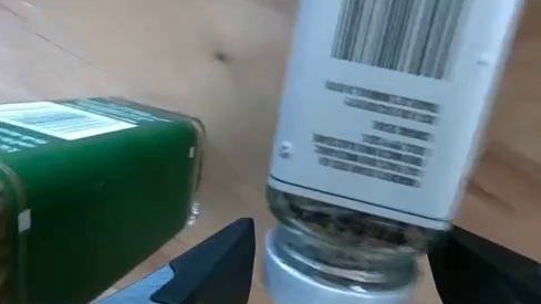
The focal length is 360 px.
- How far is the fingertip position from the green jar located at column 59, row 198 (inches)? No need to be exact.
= 3
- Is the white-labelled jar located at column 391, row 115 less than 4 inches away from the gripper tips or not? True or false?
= True
